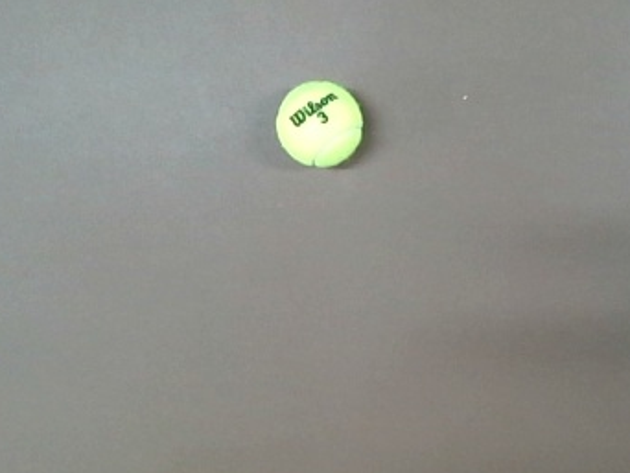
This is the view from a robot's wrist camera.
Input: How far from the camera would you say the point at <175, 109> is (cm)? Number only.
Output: 62.8
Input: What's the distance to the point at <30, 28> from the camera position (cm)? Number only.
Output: 63.5
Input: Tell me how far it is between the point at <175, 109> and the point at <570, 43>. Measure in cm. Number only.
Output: 33.7
